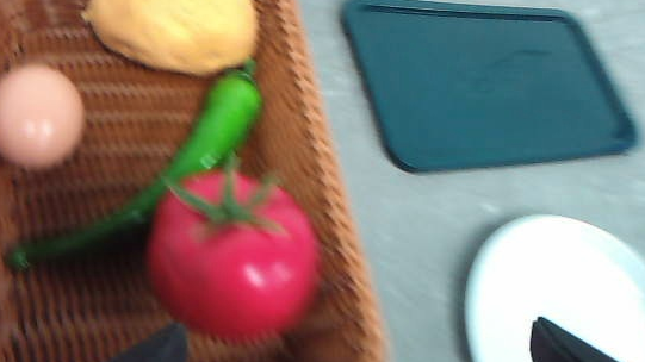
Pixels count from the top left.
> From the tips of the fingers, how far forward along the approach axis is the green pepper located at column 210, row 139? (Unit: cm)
19.7 cm
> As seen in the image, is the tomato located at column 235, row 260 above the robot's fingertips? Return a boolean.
true
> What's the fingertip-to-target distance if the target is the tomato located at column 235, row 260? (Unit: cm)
12.7 cm
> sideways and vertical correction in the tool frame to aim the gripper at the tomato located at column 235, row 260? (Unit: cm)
5.6 cm left; 3.4 cm down
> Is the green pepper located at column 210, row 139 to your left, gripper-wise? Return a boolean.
true
